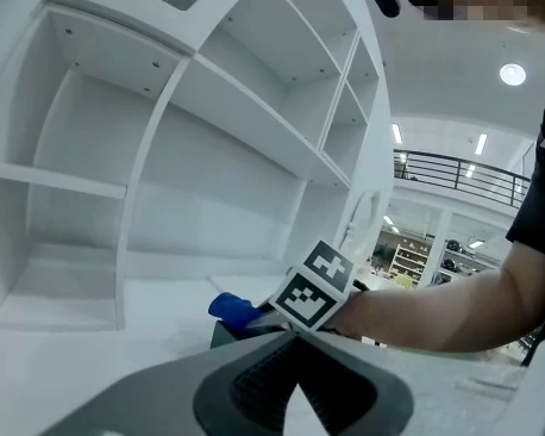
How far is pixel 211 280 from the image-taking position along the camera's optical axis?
601 mm

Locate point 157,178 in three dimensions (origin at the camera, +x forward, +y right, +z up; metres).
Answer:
(0.493, -0.337, 0.123)

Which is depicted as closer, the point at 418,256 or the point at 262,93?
the point at 262,93

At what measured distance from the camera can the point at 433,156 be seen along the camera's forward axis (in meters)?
3.140

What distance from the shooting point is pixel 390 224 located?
13.626 feet

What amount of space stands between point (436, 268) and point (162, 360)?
427.9cm

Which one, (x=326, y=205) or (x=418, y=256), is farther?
(x=418, y=256)

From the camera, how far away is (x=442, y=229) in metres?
2.718

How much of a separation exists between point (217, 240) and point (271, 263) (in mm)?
310

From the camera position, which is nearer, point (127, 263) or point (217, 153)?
point (127, 263)

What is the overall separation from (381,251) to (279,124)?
505.0cm

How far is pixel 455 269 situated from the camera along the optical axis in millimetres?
2534

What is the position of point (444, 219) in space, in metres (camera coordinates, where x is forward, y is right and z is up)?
(2.714, 3.446, 0.076)

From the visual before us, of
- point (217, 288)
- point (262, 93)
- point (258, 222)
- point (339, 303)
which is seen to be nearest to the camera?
point (339, 303)

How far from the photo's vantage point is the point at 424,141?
3509mm

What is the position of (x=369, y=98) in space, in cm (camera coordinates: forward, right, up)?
(73.4, 44.9, 60.0)

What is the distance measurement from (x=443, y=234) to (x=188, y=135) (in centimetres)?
428.6

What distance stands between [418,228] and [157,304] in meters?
4.853

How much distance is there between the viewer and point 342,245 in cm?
141.5

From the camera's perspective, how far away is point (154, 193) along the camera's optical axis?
495 millimetres

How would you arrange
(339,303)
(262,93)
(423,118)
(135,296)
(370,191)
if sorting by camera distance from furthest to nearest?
(423,118) → (370,191) → (262,93) → (135,296) → (339,303)

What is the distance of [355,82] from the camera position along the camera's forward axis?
0.798m

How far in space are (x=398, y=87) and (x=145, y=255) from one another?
499.3 centimetres
